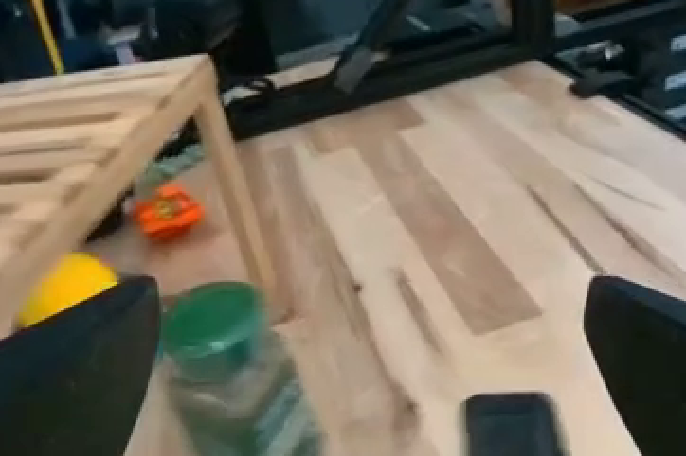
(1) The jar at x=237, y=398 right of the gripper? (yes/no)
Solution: no
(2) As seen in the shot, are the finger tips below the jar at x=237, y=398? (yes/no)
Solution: no
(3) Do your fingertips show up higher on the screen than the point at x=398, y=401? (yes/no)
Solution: yes
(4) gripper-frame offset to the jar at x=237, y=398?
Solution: 36 mm to the left / 96 mm down / 101 mm forward
